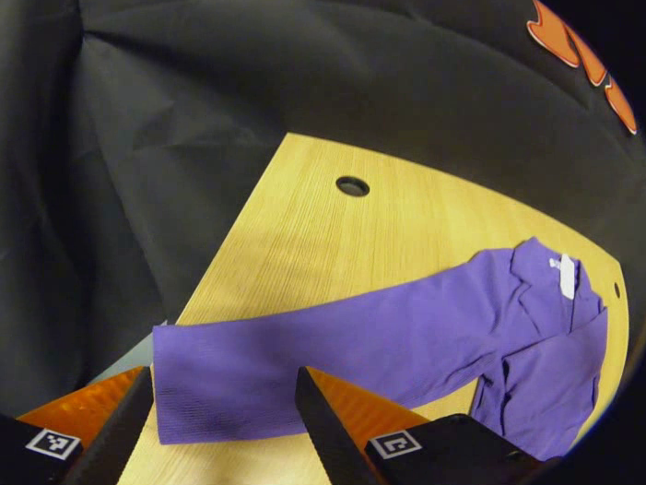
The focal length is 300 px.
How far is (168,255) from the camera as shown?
0.693 metres

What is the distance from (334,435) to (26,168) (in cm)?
71.6

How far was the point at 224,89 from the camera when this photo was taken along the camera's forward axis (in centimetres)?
47.6

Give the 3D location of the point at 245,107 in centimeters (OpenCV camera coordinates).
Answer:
(-13.1, -30.1, 50.9)

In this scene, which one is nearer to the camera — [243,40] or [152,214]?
[243,40]

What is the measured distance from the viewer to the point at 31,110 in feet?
1.042

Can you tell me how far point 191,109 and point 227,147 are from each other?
123 mm

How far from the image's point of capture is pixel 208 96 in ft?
1.600

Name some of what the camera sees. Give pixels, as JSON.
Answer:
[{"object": "purple shirt", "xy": [369, 350]}, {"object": "table", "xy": [331, 222]}]

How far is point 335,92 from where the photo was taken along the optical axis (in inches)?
17.95

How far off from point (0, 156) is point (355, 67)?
692mm

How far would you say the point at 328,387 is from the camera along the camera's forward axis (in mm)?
121

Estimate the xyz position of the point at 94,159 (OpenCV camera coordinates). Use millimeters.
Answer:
(-535, -241, 530)

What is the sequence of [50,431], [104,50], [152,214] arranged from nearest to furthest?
[50,431] → [104,50] → [152,214]

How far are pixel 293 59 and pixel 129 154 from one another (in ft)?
1.480

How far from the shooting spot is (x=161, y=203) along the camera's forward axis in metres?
0.623

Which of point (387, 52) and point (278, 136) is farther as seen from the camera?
point (278, 136)

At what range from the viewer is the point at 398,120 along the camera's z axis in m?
0.484
